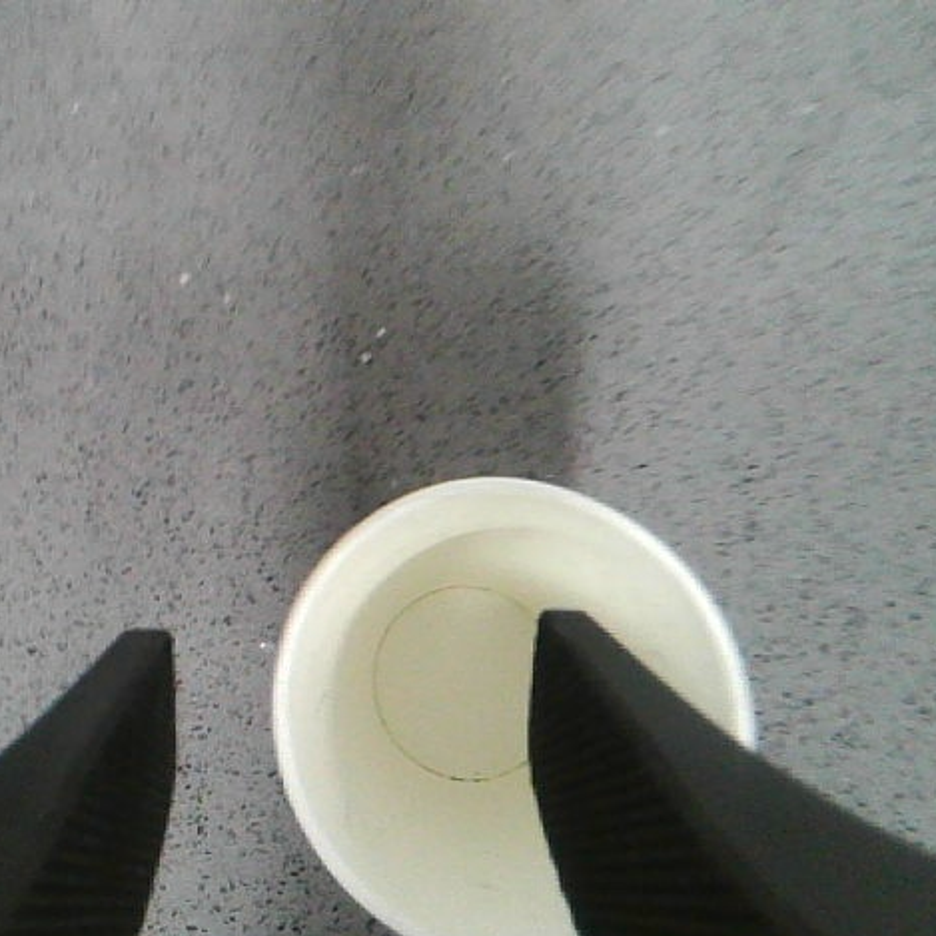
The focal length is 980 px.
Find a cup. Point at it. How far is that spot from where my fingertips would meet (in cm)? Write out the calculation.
Where the fingertips would meet: pixel (350, 680), depth ≈ 12.0 cm
Cup: pixel (408, 637), depth ≈ 30.9 cm
Ahead = object depth - fingertip depth = 30.9 - 12.0 = 18.9 cm
Right of the fingertips ≈ 1.9 cm
Down from the fingertips ≈ 3.4 cm
Straight-line distance = sqrt(ahead^2 + right^2 + down^2) = sqrt(18.9^2 + 1.9^2 + 3.4^2) = 19.3 cm
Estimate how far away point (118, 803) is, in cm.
9.3
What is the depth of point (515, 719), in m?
0.307
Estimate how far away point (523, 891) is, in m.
0.213
